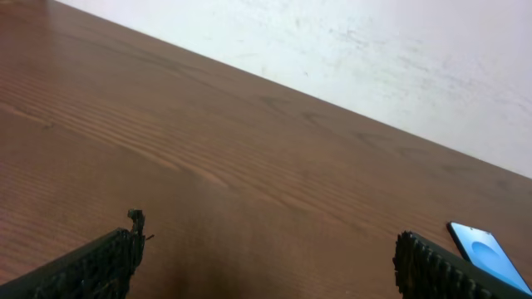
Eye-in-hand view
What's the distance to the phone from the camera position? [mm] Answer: The phone appears at a camera distance of 362 mm.
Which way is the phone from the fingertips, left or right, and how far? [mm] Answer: The side-to-side move that centers the gripper on the phone is 287 mm right.
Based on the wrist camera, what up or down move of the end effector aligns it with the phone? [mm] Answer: For the arm to point straight at the phone, its up/down shift in the gripper's own frame is 207 mm down.
